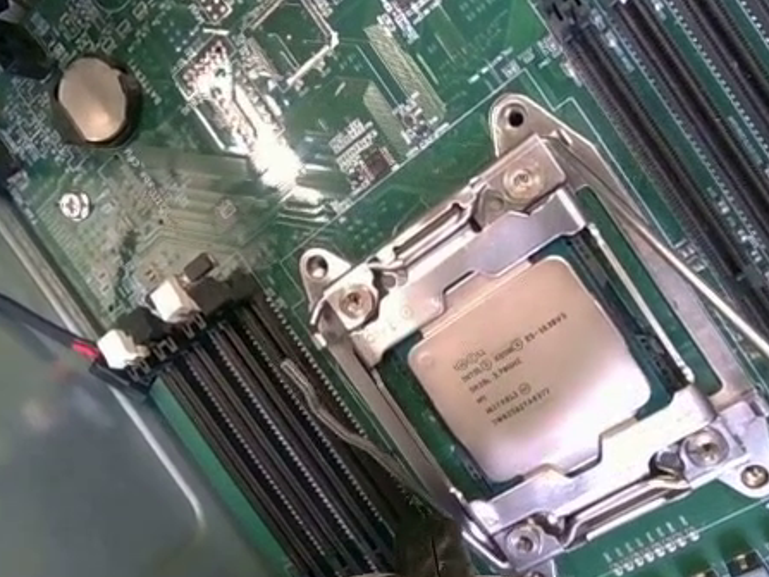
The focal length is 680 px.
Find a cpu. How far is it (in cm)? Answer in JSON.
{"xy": [541, 367], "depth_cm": 14.9}
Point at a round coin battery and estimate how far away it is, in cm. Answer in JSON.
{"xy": [97, 100], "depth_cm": 16.7}
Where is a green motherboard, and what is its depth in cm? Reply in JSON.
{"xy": [341, 62], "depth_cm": 15.4}
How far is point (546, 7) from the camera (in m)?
0.13
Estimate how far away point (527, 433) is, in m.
0.15
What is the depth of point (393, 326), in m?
0.16
